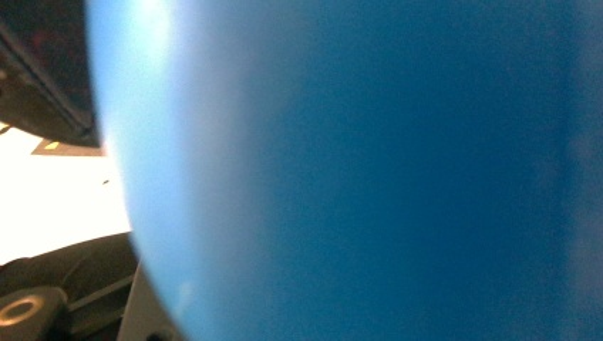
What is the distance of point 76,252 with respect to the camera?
0.394 meters

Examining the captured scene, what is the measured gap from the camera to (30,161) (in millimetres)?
1465

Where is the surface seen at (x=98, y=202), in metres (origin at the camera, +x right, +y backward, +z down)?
(-0.832, -1.264, 0.134)

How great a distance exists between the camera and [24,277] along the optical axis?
14.71 inches

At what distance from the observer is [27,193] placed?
132.3cm

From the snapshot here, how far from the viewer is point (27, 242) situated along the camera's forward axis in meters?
1.153

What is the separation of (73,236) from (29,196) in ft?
1.194

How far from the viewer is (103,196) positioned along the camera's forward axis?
4.202 feet

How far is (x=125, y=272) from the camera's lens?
39.3cm

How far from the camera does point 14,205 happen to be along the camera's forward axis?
128.6 cm

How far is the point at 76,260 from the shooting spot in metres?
0.383

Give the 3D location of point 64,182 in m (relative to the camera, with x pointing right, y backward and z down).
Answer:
(-1.044, -1.355, 0.056)

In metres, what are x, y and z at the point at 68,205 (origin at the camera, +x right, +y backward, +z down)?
(-0.956, -1.264, 0.146)
